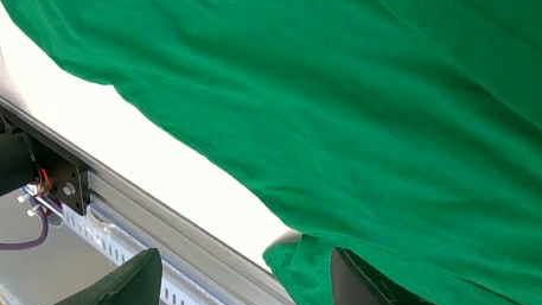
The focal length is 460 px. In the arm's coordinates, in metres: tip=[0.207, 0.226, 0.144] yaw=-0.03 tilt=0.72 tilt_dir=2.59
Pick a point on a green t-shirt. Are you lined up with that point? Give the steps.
Green t-shirt: at (406, 78)
Going straight down, the gripper lands at: (400, 133)
Error right in the picture ≈ -0.001 m
Error up in the picture ≈ 0.028 m
Picture right, in the arm's axes = (cos(yaw), sin(yaw)) = (cos(-0.03), sin(-0.03)) = (1.000, -0.030)
Picture up, in the arm's axes = (-sin(yaw), cos(yaw)) = (0.030, 1.000)
Move = error right × picture right + error up × picture up = -0.001 × (1.000, -0.030) + 0.028 × (0.030, 1.000) = (0.000, 0.028) m
Goal = tip + move = (0.207, 0.226) + (0.000, 0.028) = (0.207, 0.254) m
Distance to move = √(0.000² + 0.028²) = 0.028 m
Lined up (within 0.02 m)? 0.028 ≥ 0.02, so no
